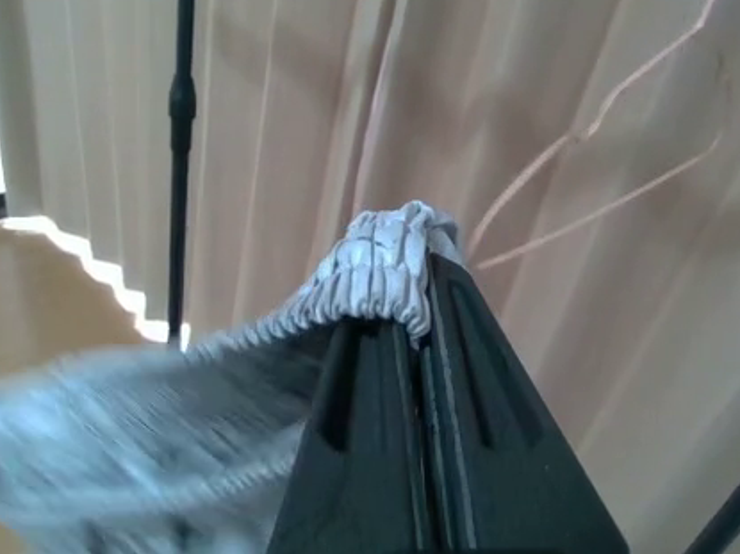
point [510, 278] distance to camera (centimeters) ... 87.2
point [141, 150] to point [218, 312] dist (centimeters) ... 37.2
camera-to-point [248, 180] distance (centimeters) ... 107.3
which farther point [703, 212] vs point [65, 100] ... point [65, 100]
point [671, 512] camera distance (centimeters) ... 86.0
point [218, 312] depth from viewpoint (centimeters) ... 125.1
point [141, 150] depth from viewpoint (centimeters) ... 120.9
